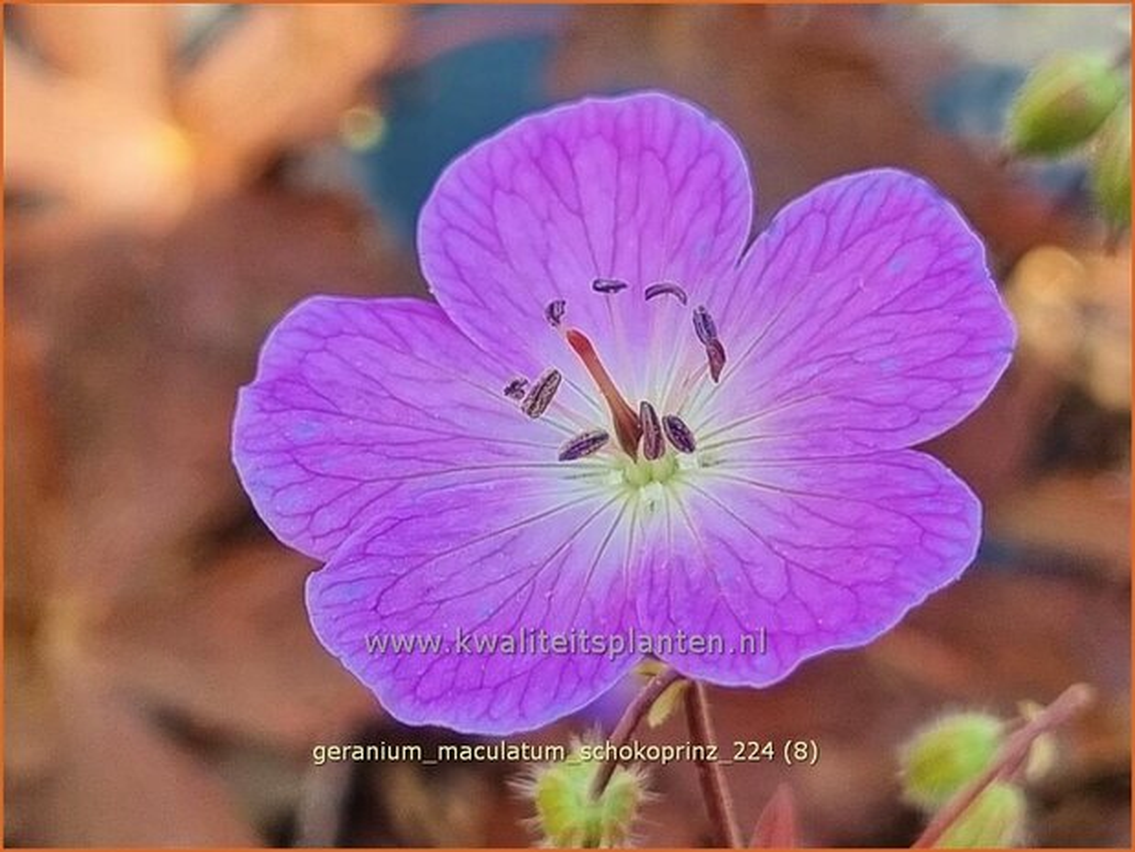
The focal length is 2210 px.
The purple flower at (629, 418) has a width of 34 mm.
Width-wise, the pink-purple petal at (481, 596) comes in at 14 mm.
The pink-purple petal at (481, 596) has a depth from the camera of 97 mm.
